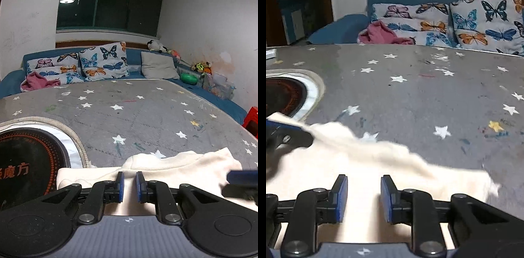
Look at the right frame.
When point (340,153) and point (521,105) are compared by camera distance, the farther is point (521,105).
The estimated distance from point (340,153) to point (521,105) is 11 inches.
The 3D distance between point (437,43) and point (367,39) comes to 19 inches.
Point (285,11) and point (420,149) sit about 127 inches from each other.
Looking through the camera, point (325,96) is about 14 inches away.
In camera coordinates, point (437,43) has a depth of 59 inches.
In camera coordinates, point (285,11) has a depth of 102 inches.
